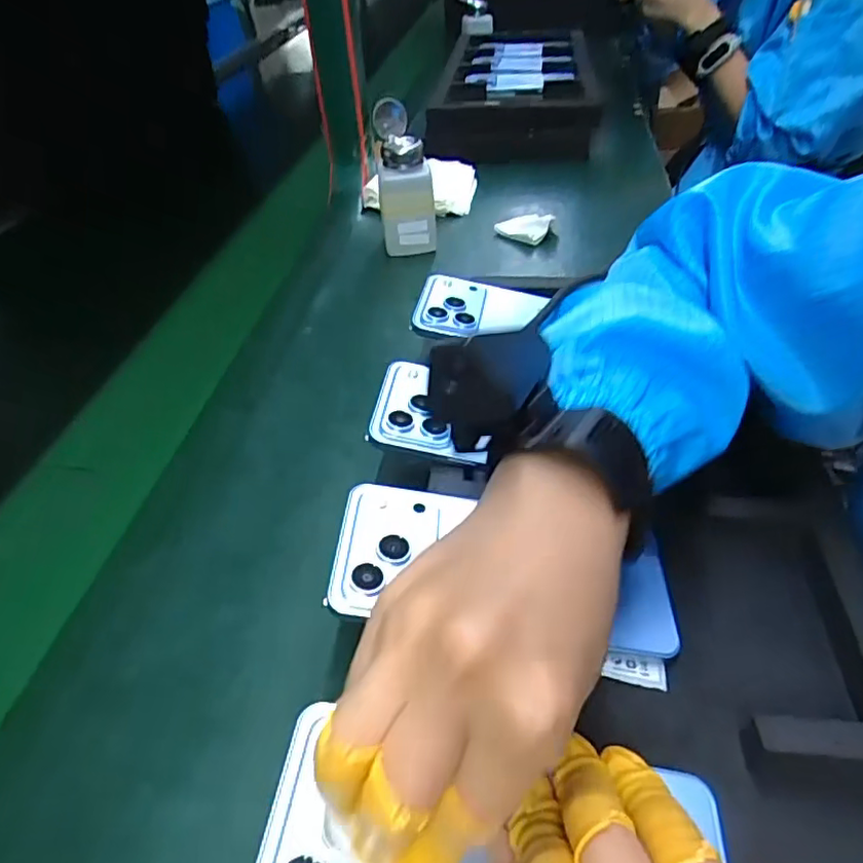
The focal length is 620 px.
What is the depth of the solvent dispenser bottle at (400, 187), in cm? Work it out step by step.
Edge pixels: (394, 98), (411, 256)
Real size: about 15.4 cm
Size in pixels = sqrt((411 - 394)^2 + (256 - 98)^2) = 159 px
Depth = focal length * real size / size in pixels = 620 * 15.4 / 159 = 60.1 cm
